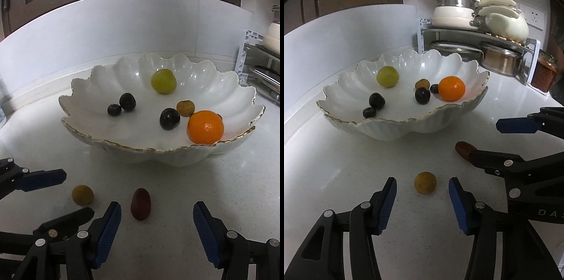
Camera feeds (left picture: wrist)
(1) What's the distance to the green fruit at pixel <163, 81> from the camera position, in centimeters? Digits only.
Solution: 23.4
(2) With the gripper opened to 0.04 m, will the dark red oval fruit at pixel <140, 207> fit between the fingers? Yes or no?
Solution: Yes
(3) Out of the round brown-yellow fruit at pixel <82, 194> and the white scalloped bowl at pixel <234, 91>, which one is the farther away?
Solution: white scalloped bowl
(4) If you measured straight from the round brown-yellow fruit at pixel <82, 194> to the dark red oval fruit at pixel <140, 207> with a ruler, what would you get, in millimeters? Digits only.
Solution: 60
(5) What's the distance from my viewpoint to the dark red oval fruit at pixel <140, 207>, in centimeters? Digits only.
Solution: 13.6
